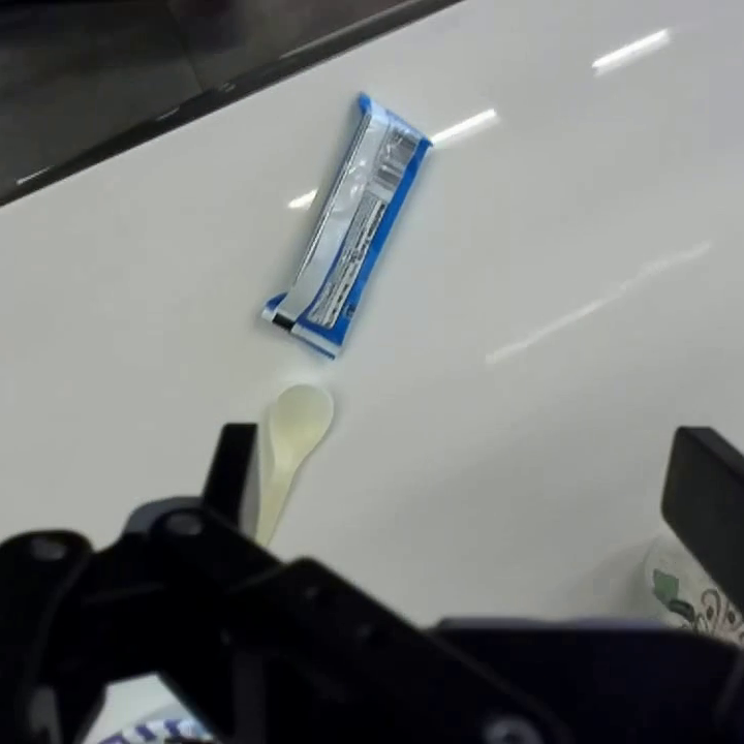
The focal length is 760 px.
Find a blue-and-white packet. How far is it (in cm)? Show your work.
Position in the image: (314, 308)
Edge pixels: (298, 337), (397, 117)
Span in the image = √((397 - 298)² + (337 - 117)²) = 241 px
Actual span ≈ 13.1 cm
Depth = focal length × actual span / span in the image = 760 × 13.1 / 241 = 41.3 cm
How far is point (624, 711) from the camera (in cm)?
8.2
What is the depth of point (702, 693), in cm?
8.4
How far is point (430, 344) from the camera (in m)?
0.463
